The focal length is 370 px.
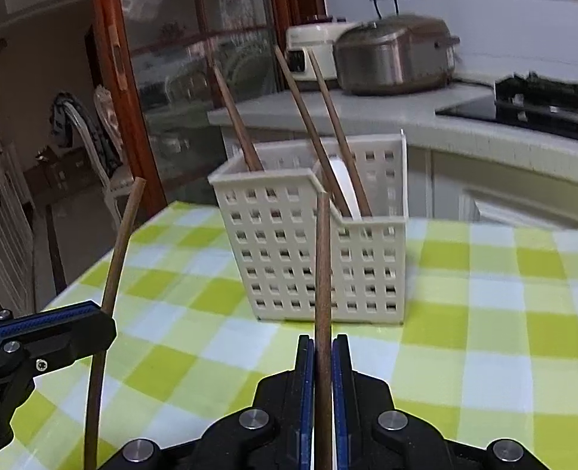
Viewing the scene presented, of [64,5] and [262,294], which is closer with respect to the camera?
[262,294]

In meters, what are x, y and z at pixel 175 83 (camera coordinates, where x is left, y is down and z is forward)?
(0.406, -0.536, 1.187)

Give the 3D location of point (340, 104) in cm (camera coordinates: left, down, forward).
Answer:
(-11.5, -30.4, 81.7)

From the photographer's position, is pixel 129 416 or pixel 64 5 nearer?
pixel 129 416

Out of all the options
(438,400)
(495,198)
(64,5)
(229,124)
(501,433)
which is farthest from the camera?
(64,5)

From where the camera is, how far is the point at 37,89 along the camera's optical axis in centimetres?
391.4

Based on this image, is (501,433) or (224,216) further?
(224,216)

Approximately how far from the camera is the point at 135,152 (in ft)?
3.735

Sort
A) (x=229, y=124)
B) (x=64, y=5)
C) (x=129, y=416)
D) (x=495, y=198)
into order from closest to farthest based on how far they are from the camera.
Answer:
(x=129, y=416) < (x=495, y=198) < (x=229, y=124) < (x=64, y=5)

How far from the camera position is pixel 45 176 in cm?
455.4

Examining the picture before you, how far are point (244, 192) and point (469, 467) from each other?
0.796 ft

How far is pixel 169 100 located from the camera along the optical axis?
1193mm

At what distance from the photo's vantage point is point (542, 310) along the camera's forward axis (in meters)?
0.281

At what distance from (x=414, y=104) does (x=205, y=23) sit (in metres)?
0.896

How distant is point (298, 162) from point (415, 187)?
0.389m

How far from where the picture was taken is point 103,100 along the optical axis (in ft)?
9.185

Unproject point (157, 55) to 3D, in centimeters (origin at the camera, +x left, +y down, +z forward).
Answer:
(46.1, -61.8, 111.1)

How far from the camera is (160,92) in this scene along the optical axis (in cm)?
116.2

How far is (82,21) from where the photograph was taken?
397.5 centimetres

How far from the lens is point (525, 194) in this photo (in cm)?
47.4

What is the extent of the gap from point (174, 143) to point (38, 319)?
1.225 meters

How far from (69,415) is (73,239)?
116.67 inches

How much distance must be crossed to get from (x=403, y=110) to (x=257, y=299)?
0.523 metres
